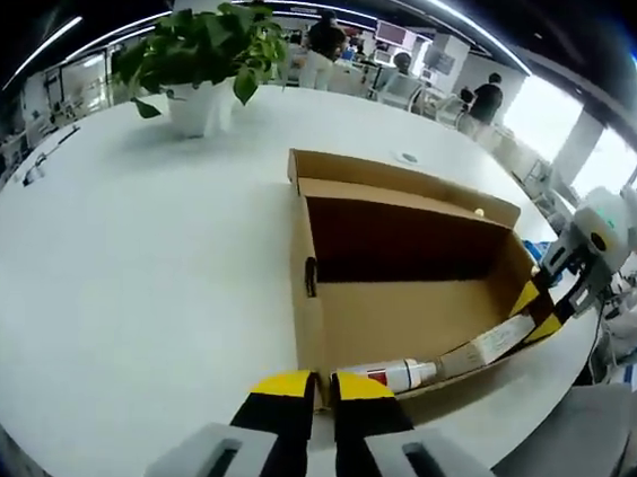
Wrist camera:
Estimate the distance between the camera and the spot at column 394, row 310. Roughly 21.5cm.
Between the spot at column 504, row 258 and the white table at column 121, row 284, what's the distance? Roughly 48.0cm.
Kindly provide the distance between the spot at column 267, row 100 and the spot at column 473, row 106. Roughly 307.6cm.
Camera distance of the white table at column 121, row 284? Roughly 19.0cm.
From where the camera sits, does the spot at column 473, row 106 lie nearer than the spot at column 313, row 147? Nope.
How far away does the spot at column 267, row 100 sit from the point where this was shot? Roughly 64.7cm.
